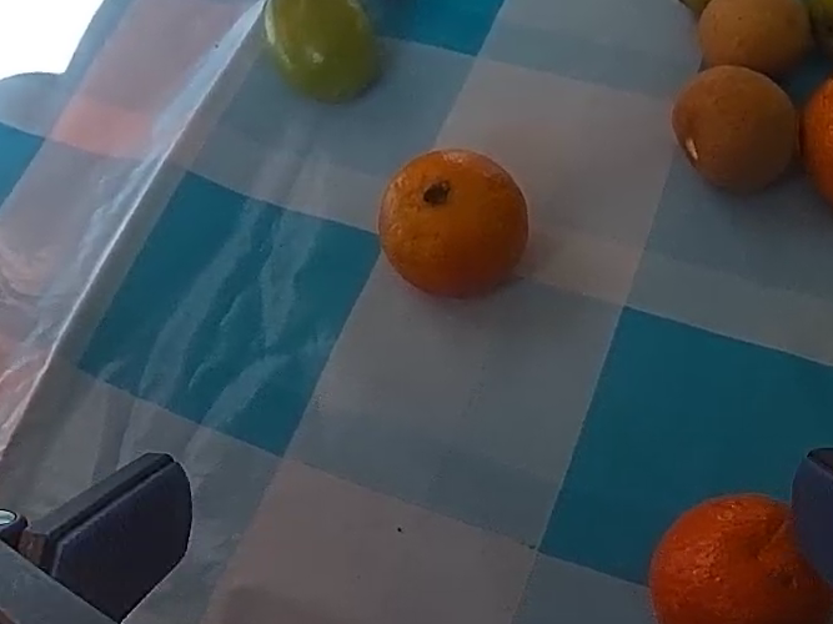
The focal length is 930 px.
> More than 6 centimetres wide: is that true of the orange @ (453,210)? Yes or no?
no
